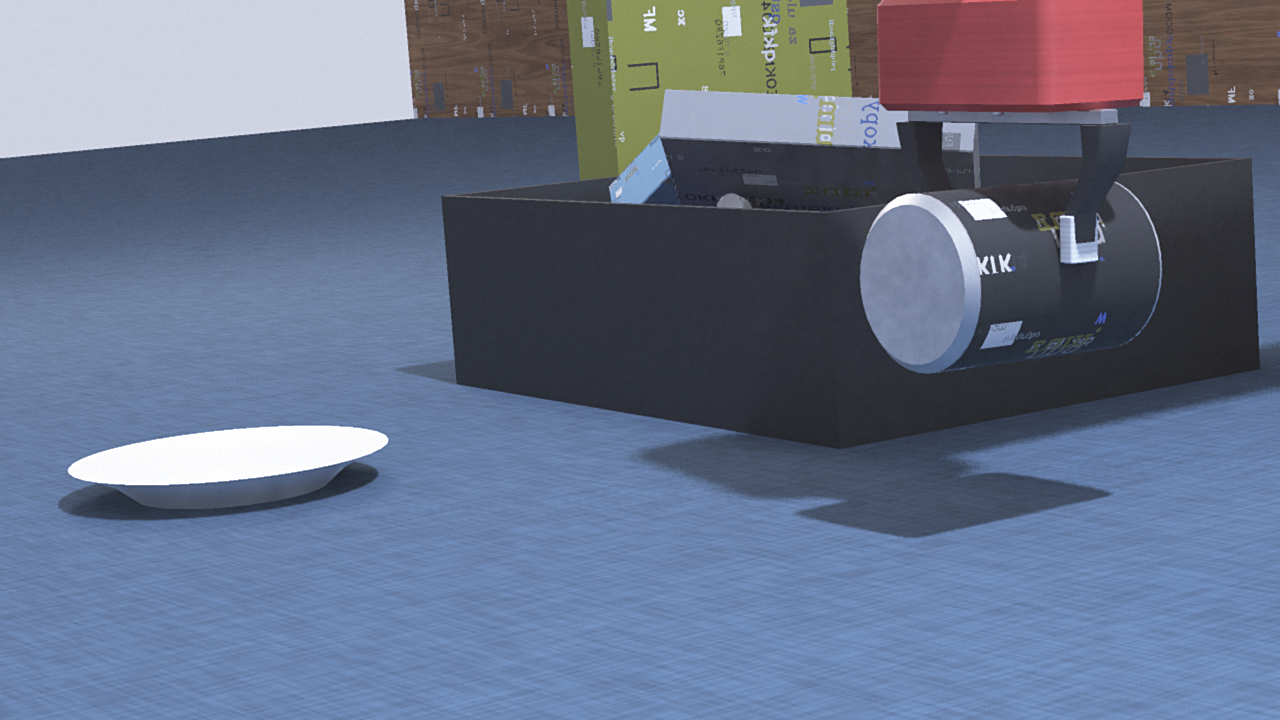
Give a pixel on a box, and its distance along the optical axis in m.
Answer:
(798, 150), 1.465 m

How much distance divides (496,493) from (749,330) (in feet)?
0.604

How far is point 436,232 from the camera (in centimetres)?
284.6

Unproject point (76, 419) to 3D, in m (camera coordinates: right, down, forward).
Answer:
(-0.351, 0.037, 1.604)

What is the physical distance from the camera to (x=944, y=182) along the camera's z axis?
1.119 meters

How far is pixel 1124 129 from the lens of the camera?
1.027 meters

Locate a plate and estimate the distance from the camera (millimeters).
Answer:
(229,463), 1360 millimeters

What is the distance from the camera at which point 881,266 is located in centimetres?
106.9

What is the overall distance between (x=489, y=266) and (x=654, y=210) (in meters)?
0.194

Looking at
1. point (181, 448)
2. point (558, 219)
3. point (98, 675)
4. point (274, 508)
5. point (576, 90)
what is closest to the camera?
point (98, 675)

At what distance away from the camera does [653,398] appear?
144.4cm

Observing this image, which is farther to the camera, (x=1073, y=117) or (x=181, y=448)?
(x=181, y=448)

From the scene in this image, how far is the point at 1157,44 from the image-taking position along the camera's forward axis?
439.9cm

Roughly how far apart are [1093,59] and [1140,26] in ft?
0.096

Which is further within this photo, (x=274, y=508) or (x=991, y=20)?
(x=274, y=508)

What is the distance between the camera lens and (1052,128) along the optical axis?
13.067 ft

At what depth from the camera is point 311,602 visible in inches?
40.94

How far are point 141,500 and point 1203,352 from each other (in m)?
0.588

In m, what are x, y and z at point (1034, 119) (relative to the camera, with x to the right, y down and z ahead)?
(0.162, -0.099, 1.057)
